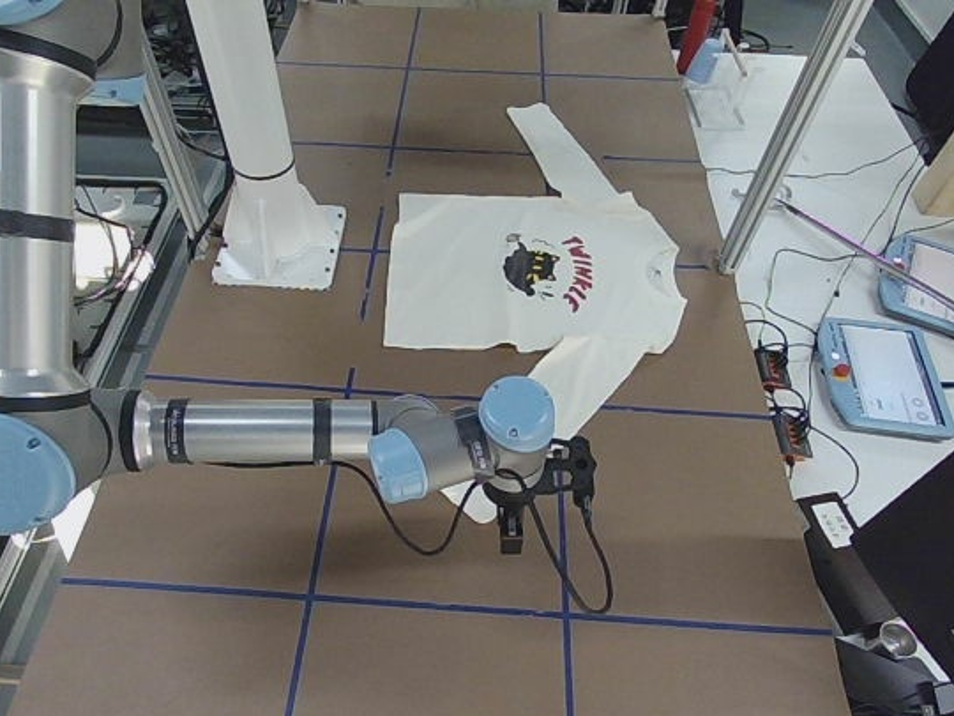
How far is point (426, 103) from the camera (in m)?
1.840
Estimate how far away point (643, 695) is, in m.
0.937
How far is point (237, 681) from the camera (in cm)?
94.9
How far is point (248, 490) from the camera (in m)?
1.125
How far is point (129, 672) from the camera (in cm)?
95.6
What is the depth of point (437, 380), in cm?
126.3
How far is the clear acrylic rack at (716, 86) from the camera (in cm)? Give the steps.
Edges: (716, 45), (716, 128)
Physical span: about 23.7 cm
Span in the image = 128 - 45 = 83 px
Focal length: about 650 px
Depth = focal length * physical span / span in the image = 650 * 23.7 / 83 = 185.6 cm
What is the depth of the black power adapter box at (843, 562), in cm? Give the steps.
Edges: (820, 495), (866, 630)
Physical span: about 23.0 cm
Span in the image = sqrt((866 - 820)^2 + (630 - 495)^2) = 143 px
Depth = focal length * physical span / span in the image = 650 * 23.0 / 143 = 104.5 cm
